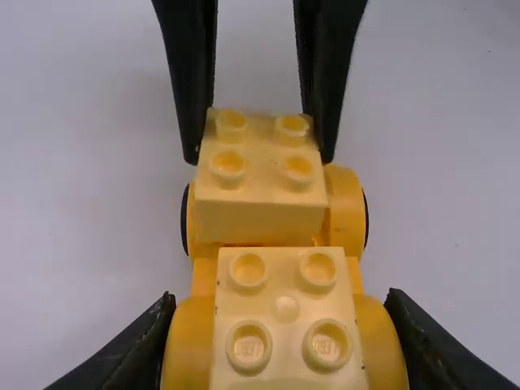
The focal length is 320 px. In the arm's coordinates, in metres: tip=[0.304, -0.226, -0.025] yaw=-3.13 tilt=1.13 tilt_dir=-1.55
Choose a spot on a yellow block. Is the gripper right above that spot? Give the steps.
Yellow block: pixel (257, 219)
Spot straight below the gripper: (268, 313)
Offset right in the picture ~ -0.001 m
Offset up in the picture ~ 0.014 m
Picture right, in the arm's axes = (cos(yaw), sin(yaw)) = (cos(-3.13), sin(-3.13)) = (-1.000, -0.012)
Picture up, in the arm's axes = (-sin(yaw), cos(yaw)) = (0.012, -1.000)
Move = offset right * picture right + offset up * picture up = -0.001 * (-1.000, -0.012) + 0.014 * (0.012, -1.000) = (0.001, -0.014) m
Goal = tip + move = (0.304, -0.226) + (0.001, -0.014) = (0.305, -0.240) m
Distance to move = sqrt(0.001**2 + (-0.014)**2) = 0.014 m
Lined up (within 0.02 m)? 0.014 < 0.02, so yes
